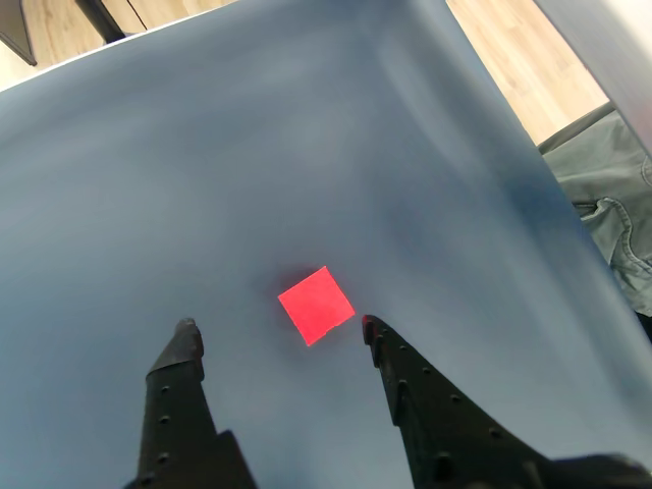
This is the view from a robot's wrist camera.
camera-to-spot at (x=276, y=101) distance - 208 mm
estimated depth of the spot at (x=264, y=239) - 191 mm
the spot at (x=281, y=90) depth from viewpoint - 210 mm
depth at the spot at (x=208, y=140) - 202 mm
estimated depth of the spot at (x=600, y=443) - 171 mm
